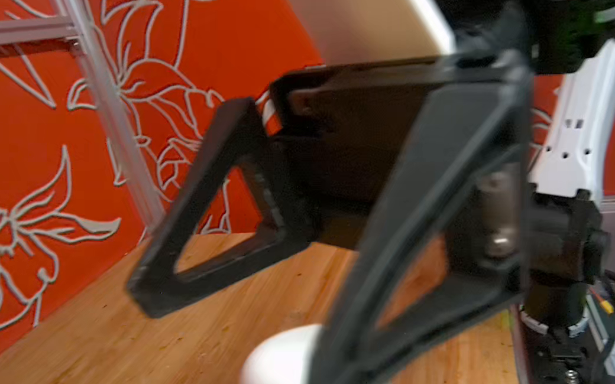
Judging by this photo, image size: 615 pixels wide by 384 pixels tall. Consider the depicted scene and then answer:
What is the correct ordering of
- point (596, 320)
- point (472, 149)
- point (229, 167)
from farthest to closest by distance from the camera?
point (596, 320)
point (229, 167)
point (472, 149)

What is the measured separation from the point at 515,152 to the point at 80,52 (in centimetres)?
91.0

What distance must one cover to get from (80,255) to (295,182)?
759mm

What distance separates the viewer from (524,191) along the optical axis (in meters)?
0.102

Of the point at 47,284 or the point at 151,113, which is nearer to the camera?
the point at 47,284

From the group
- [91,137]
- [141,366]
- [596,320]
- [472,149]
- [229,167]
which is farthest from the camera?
[91,137]

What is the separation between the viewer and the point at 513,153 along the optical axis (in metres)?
0.095

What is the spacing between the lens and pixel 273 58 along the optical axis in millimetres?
744

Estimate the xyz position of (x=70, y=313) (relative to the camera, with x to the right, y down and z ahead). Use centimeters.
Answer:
(-37.8, 18.8, 68.4)

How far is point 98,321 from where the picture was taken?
645 millimetres

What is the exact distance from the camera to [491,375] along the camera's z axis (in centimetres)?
36.9

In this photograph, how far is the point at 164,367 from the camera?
1.667ft

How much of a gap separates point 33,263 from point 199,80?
16.14 inches

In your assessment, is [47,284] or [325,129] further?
[47,284]

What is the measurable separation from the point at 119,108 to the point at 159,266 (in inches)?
32.86

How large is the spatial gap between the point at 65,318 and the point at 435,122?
73.7cm

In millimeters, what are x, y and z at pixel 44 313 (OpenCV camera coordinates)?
(-443, 199, 729)

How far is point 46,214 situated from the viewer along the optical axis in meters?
0.755

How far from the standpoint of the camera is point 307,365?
0.078 meters

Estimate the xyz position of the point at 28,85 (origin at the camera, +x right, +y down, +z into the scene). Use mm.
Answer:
(-457, -159, 755)

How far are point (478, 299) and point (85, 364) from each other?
59.3cm

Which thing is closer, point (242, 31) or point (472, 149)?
point (472, 149)

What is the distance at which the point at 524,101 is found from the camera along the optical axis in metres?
0.094
